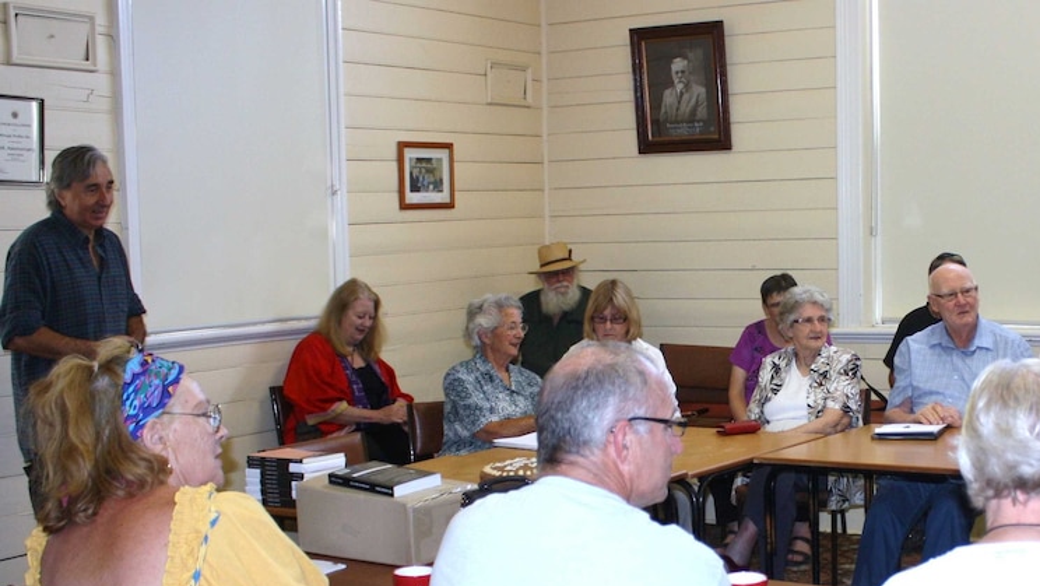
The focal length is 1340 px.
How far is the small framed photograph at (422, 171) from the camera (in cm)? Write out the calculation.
Edges: (426, 142), (426, 209)
True span ≈ 34.1 cm
Apparent span = 209 − 142 = 67 px
Distance from the camera = focal length × true span ÷ apparent span = 1340 × 34.1 ÷ 67 = 682.0 cm
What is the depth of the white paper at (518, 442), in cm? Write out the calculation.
Edges: (493, 444), (537, 440)
True span ≈ 16.1 cm
Apparent span = √((537 − 493)² + (444 − 440)²) = 44 px
Distance from the camera = focal length × true span ÷ apparent span = 1340 × 16.1 ÷ 44 = 490.3 cm
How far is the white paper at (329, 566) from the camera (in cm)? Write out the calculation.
Edges: (312, 563), (346, 566)
True span ≈ 8.0 cm
Apparent span = √((346 − 312)² + (566 − 563)²) = 34 px
Distance from the camera = focal length × true span ÷ apparent span = 1340 × 8.0 ÷ 34 = 315.3 cm
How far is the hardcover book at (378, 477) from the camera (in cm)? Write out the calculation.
Edges: (331, 472), (436, 486)
True span ≈ 25.7 cm
Apparent span = √((436 − 331)² + (486 − 472)²) = 106 px
Distance from the camera = focal length × true span ÷ apparent span = 1340 × 25.7 ÷ 106 = 324.9 cm
